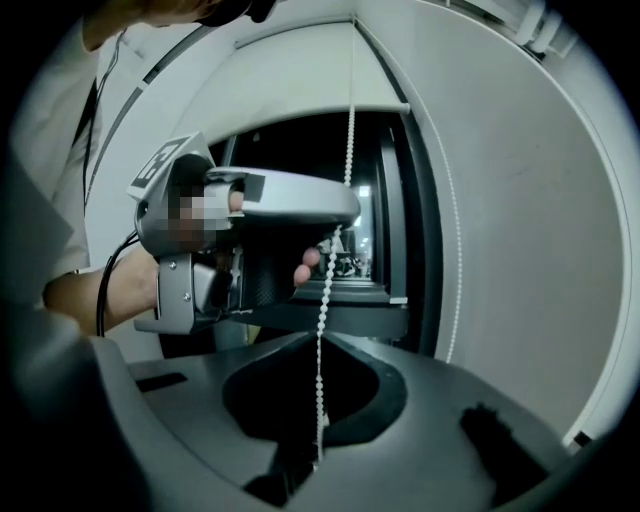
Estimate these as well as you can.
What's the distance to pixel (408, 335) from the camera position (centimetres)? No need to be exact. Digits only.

25

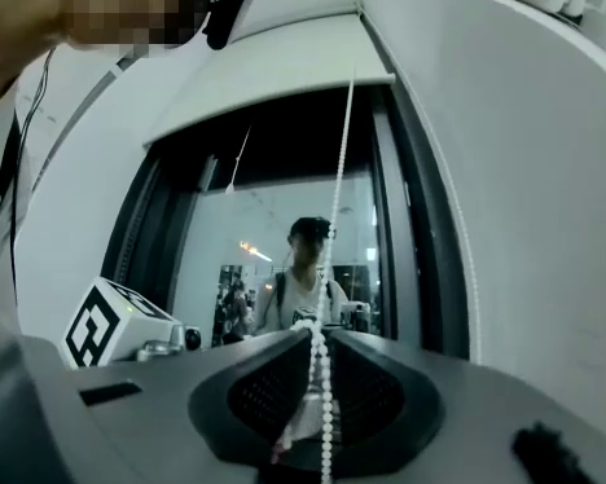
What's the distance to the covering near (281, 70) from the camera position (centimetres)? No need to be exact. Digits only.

44

